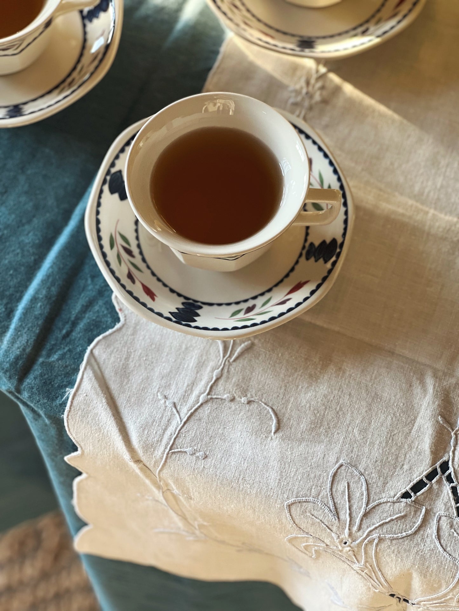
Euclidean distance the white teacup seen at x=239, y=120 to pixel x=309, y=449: 6.8 inches
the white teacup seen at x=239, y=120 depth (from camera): 16.5 inches
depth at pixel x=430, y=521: 15.9 inches
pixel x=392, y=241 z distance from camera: 17.9 inches
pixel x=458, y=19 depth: 19.9 inches
